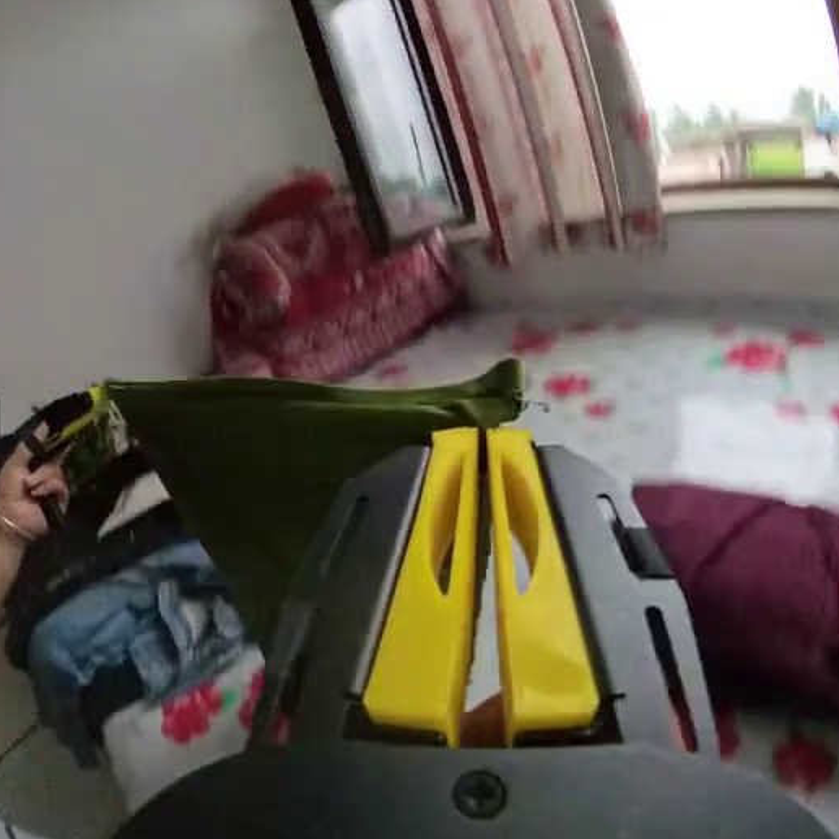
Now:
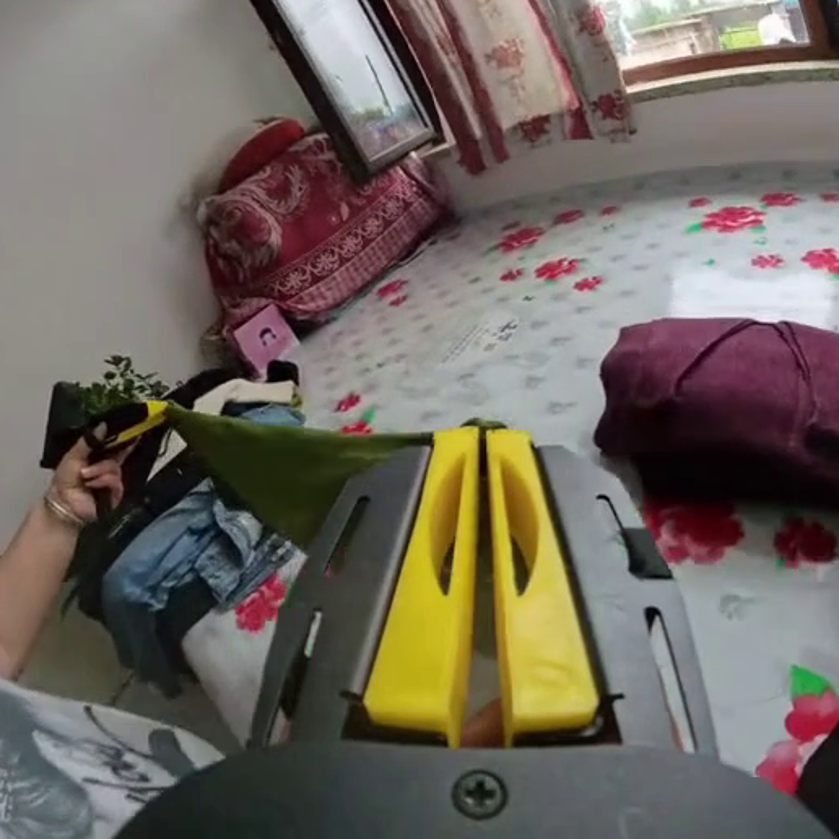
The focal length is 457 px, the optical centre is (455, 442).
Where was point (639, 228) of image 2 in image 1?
[658, 353]
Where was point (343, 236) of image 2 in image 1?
[353, 307]
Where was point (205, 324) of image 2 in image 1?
[198, 368]
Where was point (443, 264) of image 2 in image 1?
[450, 355]
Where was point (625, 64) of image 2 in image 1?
[662, 176]
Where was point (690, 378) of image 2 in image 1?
[710, 567]
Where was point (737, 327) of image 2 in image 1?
[763, 507]
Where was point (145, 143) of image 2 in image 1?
[172, 169]
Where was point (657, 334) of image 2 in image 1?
[677, 501]
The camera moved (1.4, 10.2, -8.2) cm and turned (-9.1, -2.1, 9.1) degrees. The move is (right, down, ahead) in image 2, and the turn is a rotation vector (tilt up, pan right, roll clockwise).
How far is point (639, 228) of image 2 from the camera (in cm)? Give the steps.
In image 1: (658, 353)
Lens distortion: too large to triangulate
Depth ≈ 125.7 cm
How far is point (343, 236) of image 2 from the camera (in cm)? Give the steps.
In image 1: (353, 307)
Lens distortion: too large to triangulate
Depth ≈ 169.0 cm
